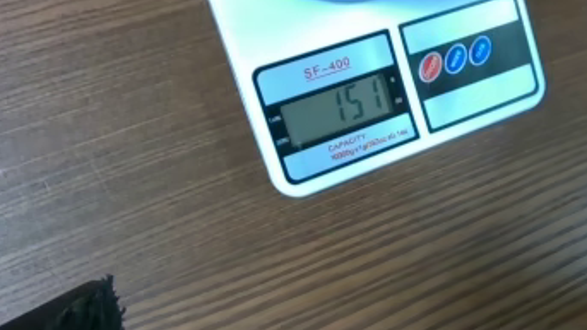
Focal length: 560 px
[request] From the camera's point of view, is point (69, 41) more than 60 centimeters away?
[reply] Nope.
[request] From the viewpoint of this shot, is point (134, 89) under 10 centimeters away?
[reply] Nope.
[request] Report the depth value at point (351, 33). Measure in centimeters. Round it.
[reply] 25 centimeters.
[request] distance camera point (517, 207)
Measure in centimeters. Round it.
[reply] 29 centimeters.
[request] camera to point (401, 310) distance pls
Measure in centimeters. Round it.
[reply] 28 centimeters.
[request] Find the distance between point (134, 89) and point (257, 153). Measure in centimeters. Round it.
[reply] 6 centimeters.
